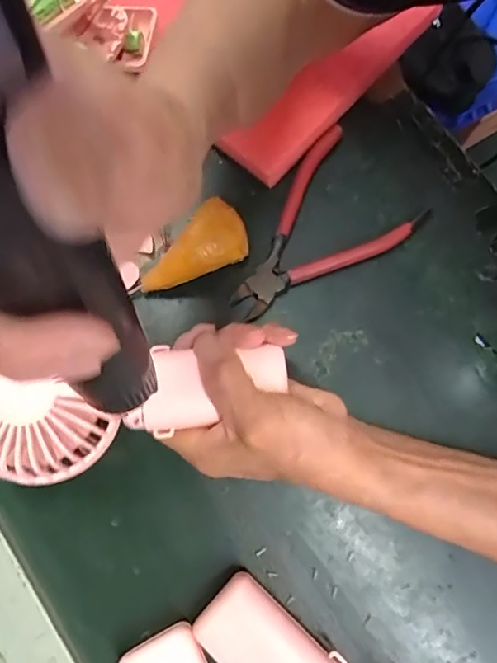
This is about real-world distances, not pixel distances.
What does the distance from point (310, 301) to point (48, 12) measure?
0.252m

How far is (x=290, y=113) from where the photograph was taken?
345 millimetres

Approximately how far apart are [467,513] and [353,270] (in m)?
0.172

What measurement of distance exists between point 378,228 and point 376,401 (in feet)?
0.404

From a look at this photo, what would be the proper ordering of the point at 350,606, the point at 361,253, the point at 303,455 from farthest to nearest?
1. the point at 361,253
2. the point at 350,606
3. the point at 303,455

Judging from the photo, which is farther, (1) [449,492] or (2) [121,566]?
(2) [121,566]

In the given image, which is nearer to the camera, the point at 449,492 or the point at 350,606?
the point at 449,492

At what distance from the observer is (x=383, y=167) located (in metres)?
0.376

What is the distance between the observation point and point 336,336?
343 mm

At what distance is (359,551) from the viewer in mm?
314

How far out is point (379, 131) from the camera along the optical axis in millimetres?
383

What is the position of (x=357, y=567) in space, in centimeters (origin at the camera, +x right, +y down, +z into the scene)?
(6.7, 14.6, 31.1)

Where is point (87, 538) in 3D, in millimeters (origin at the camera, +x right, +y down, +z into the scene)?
(-101, 130, 314)

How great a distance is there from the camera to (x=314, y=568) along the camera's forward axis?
0.310 m

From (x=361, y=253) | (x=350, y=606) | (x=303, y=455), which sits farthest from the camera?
(x=361, y=253)

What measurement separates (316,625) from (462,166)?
0.323 m

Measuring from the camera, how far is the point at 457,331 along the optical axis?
349mm

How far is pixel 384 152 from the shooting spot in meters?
0.378

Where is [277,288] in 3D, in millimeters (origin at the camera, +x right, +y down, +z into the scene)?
(20, -29, 344)

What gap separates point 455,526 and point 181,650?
6.54 inches

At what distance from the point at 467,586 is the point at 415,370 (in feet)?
0.445

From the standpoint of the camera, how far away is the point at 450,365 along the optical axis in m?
0.342

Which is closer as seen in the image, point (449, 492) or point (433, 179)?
point (449, 492)
